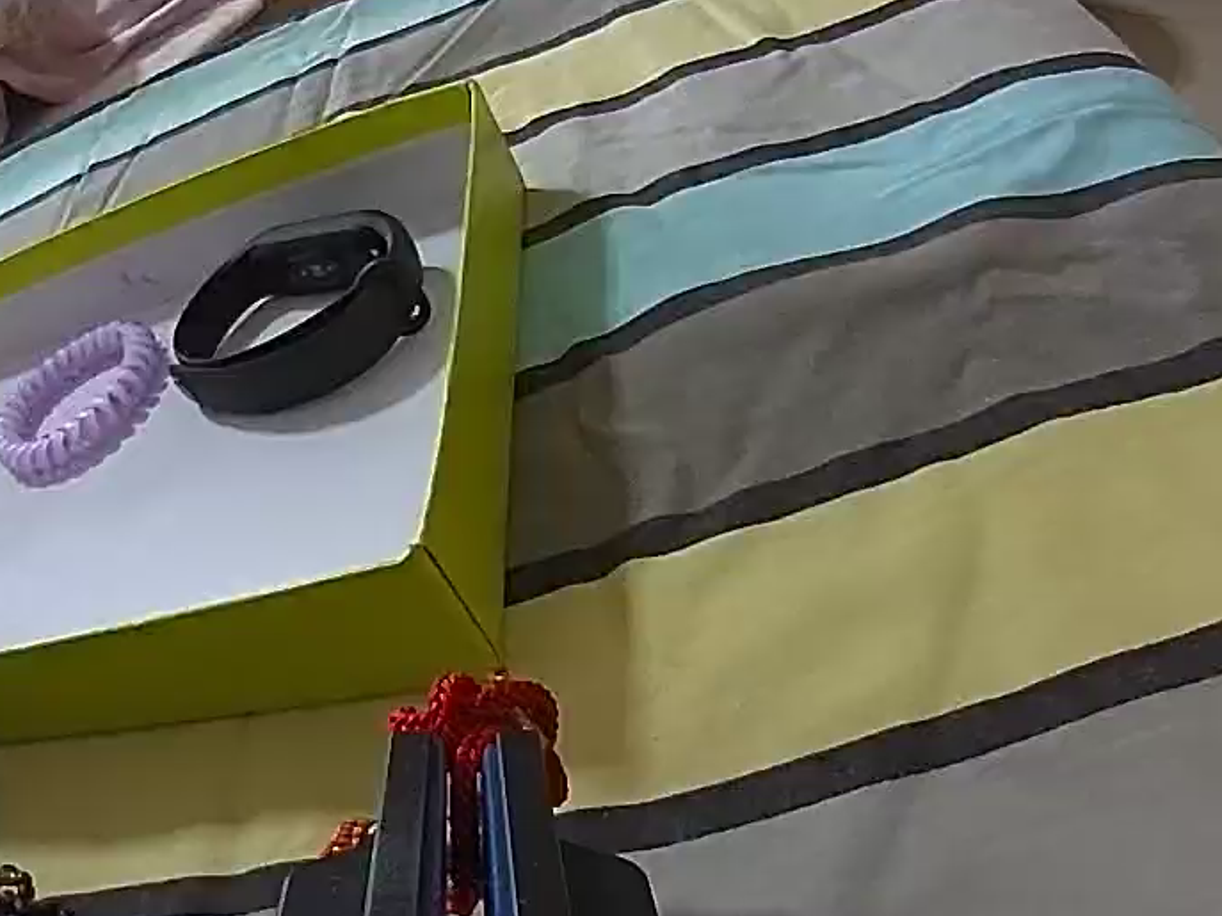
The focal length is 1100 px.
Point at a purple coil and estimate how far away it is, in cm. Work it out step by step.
Location: (118, 361)
Edge pixels: (9, 473), (151, 331)
Size in pixels = √((151 - 9)² + (473 - 331)²) = 201 px
Real size ≈ 5.4 cm
Distance = focal length × real size / size in pixels = 1100 × 5.4 / 201 = 29.6 cm
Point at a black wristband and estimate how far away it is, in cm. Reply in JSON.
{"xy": [354, 257], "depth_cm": 26.1}
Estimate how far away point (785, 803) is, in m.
0.146
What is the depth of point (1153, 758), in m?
0.124
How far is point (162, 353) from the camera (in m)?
0.288
